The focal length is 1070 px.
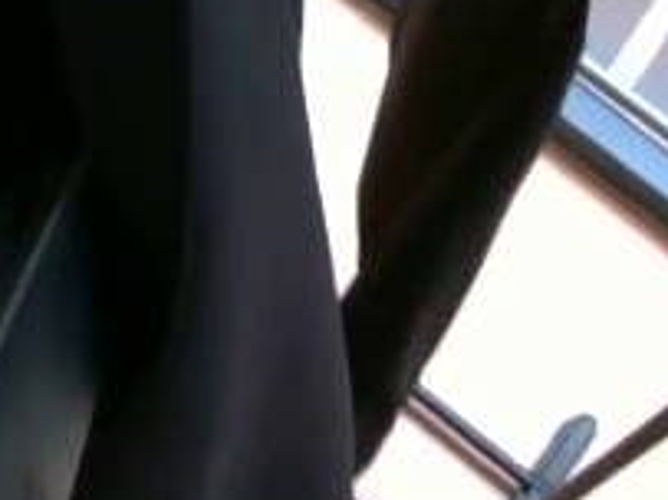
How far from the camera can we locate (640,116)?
4.916 ft

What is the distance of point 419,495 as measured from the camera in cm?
128.2

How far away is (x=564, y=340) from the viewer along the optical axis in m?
1.454

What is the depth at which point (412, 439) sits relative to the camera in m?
1.319

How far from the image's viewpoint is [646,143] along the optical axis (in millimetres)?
1508

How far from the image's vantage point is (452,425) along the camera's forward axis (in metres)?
1.337

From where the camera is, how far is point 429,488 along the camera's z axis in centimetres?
128.7
